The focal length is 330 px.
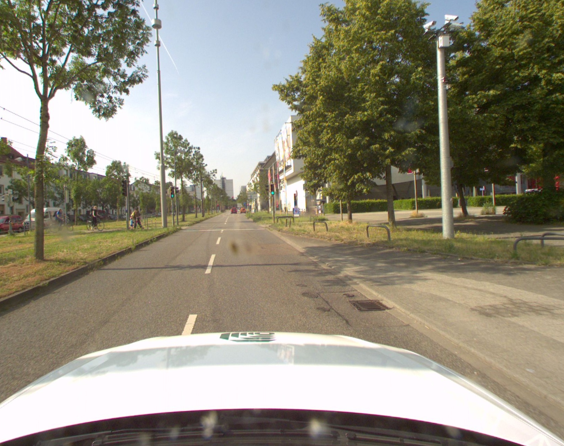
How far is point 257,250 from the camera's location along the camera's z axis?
11.5 metres

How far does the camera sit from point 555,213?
15.4 m

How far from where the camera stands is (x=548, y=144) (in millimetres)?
15882

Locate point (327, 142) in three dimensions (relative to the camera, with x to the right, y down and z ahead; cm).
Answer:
(174, -318, 1355)

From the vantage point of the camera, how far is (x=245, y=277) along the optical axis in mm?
7305

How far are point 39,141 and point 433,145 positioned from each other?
13.6 meters

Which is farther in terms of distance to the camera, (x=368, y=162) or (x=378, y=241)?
(x=368, y=162)

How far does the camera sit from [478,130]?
44.5ft

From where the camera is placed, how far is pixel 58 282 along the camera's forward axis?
21.2 ft

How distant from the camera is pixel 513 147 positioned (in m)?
17.6

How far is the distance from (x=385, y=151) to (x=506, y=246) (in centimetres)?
542

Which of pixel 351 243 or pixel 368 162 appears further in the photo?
pixel 368 162

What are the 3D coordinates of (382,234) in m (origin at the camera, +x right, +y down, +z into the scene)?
(3.76, 0.41, 13.57)

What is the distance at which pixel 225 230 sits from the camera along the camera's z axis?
21610 mm

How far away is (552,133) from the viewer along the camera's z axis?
1436 centimetres

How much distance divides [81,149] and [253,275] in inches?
1289

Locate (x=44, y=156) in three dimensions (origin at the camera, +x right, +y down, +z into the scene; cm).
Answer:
(-611, -167, 783)

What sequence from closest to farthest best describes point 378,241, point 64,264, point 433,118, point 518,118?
1. point 64,264
2. point 378,241
3. point 433,118
4. point 518,118

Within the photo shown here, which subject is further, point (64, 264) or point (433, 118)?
point (433, 118)

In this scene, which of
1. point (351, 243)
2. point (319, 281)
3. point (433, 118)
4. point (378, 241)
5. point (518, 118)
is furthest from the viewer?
point (518, 118)

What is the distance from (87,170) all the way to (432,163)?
33.6 m

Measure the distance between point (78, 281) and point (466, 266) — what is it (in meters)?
8.33

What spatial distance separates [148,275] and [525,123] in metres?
15.4
